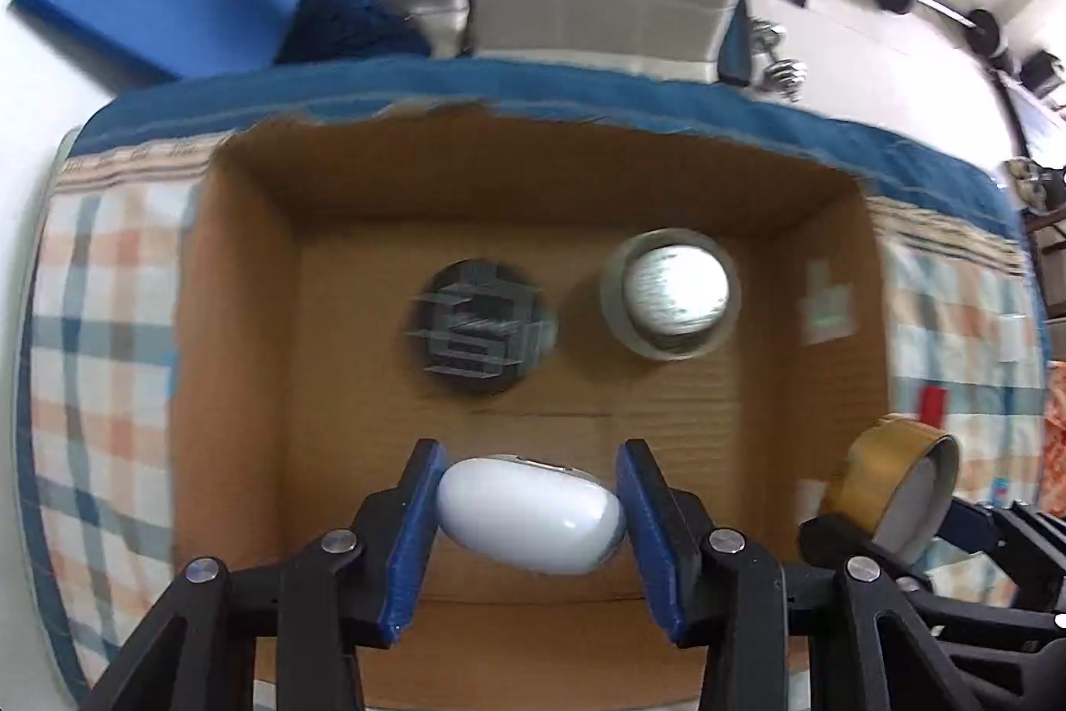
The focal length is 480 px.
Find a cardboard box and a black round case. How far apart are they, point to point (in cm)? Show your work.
Cardboard box: at (232, 342), depth ≈ 20.7 cm
Black round case: at (484, 326), depth ≈ 25.1 cm
Offset across the image ≈ 12.6 cm
Depth offset = 25.1 − 20.7 = 4.4 cm
Distance = √(offset across the image² + depth offset²) = √(12.6² + 4.4²) = 13.3 cm
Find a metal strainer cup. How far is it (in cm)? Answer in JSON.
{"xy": [674, 291], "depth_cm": 22.9}
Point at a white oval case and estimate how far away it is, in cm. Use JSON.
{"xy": [530, 524], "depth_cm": 10.0}
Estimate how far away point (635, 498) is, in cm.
9.8
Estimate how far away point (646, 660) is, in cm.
18.5
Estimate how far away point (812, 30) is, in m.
1.215
